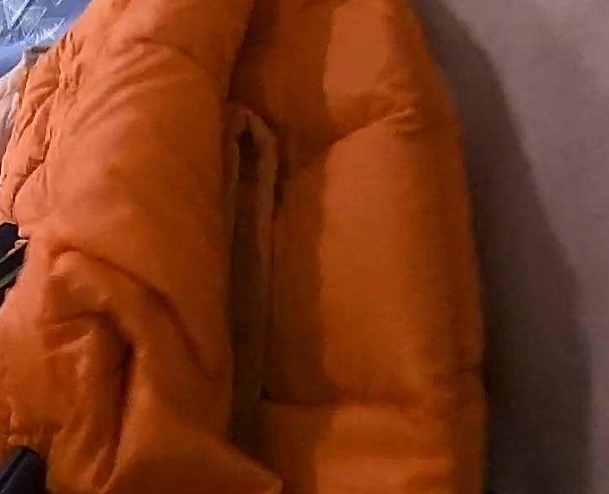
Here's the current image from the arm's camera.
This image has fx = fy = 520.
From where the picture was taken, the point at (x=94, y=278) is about 8.3cm away.
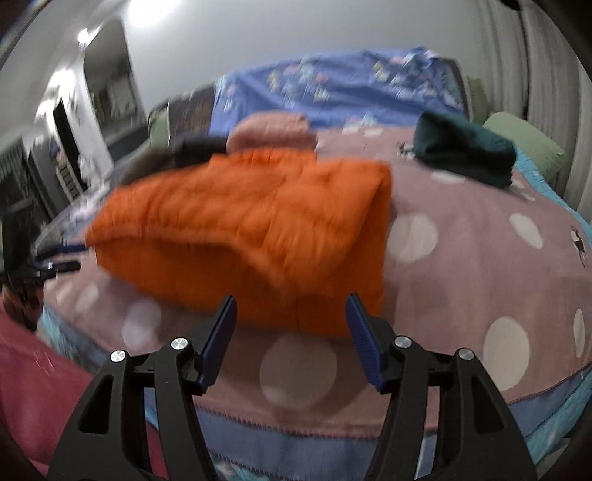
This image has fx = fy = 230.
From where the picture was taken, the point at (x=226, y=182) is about 20.0cm away.
